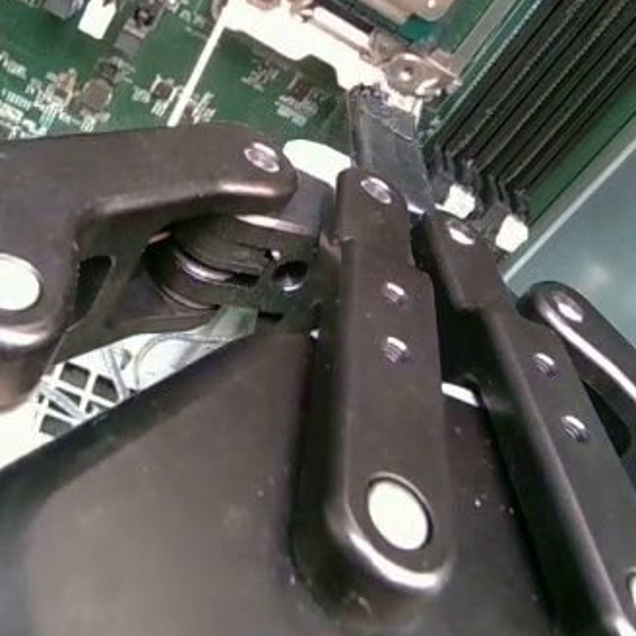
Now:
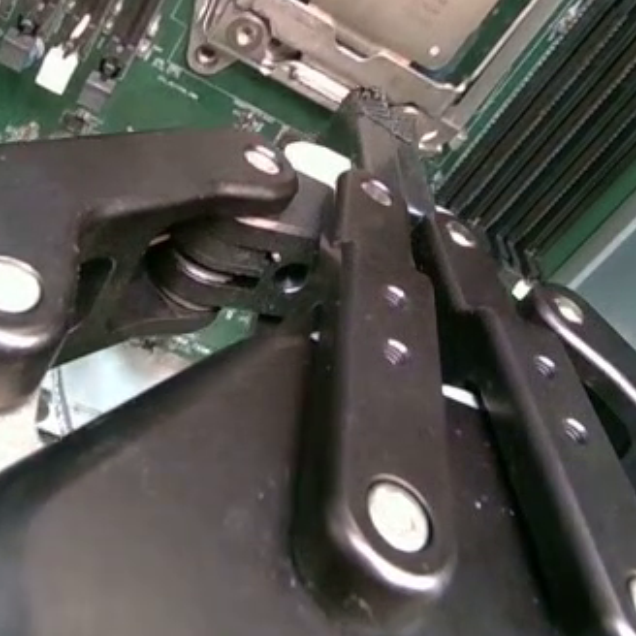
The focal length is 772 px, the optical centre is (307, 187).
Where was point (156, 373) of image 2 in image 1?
hidden
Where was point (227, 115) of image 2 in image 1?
[246, 63]
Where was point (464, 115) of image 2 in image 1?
[459, 63]
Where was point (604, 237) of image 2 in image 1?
[586, 178]
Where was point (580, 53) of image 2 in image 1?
[563, 6]
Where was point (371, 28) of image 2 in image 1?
out of view
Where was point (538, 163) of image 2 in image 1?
[526, 109]
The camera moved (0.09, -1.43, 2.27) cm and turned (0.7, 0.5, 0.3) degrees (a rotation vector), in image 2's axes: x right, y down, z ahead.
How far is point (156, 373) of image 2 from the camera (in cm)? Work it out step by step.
Match in image 1: hidden, so can't triangulate
Depth ≈ 27.0 cm
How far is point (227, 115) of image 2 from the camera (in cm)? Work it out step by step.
Match in image 1: (246, 63)
Lens distortion: small
With the camera's turn undone = (246, 63) rotated by (-0.7, -0.5, -0.3) degrees = (239, 73)
Parallax in y = 73 - 115 = -42 px
Pixels from centre = 73 - 187 = -114 px
Depth = (focal length * move down - pixels from centre * move ahead) / parallax = (772 * (-1.43) - (-114) * 2.27) / (-42) = (-1103.96 - (-258.78)) / (-42) = -845.18 / (-42) = 20.1 cm
